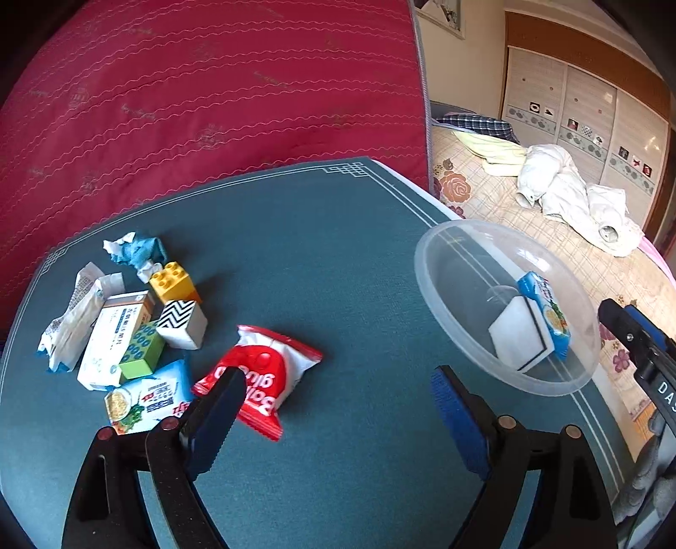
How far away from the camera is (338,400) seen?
17.1cm

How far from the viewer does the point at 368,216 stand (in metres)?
0.334

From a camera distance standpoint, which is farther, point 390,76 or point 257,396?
point 390,76

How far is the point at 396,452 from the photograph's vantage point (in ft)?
0.476

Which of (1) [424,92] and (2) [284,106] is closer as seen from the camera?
(2) [284,106]

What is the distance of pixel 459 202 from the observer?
2.708 ft

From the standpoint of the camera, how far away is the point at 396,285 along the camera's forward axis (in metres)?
0.248

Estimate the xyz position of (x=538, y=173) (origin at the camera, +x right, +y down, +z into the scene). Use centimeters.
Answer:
(72.2, -45.2, 66.2)

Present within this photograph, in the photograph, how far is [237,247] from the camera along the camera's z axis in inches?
11.13

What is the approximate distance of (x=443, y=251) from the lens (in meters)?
0.269

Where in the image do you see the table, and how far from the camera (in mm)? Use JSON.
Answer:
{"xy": [330, 253], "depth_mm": 279}

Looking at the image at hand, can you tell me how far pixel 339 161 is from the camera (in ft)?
1.569

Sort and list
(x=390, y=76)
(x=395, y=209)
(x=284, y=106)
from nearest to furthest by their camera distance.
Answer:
(x=395, y=209) → (x=284, y=106) → (x=390, y=76)

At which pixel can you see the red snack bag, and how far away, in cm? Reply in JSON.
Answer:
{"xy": [264, 375], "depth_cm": 15.6}

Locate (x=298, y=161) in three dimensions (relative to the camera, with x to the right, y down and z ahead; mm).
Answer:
(-98, -323, 556)

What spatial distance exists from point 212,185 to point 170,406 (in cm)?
40.2

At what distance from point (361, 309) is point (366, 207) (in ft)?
0.611

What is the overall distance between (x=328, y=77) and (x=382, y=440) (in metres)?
0.707

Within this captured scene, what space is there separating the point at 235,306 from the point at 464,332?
0.191m
